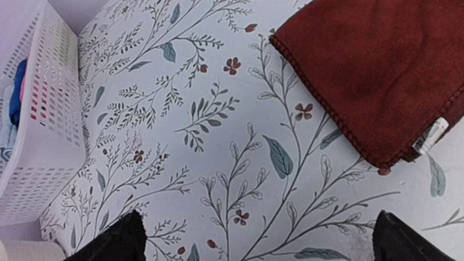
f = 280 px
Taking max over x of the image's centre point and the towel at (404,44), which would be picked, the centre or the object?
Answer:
The object
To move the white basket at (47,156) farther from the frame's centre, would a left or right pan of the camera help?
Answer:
Right
